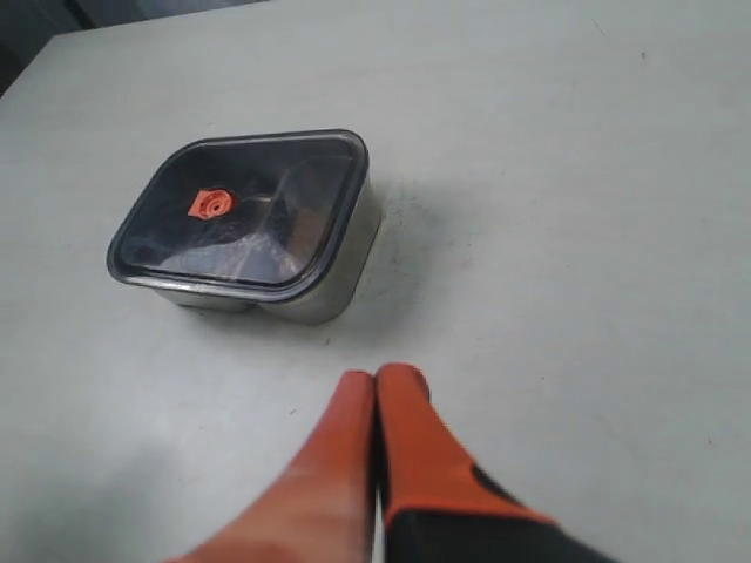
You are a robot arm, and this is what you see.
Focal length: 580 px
Check this for me: is the steel lunch box @ <339, 275> wider than 0.5 m? Write 1 for yes and 0 for no. Answer: 0
So if the dark smoky lid @ <242, 205> were to go to where the steel lunch box @ <339, 275> is, what's that move in the camera's left/right, up/down and forward/back? Answer: right 0.081 m, down 0.055 m, back 0.041 m
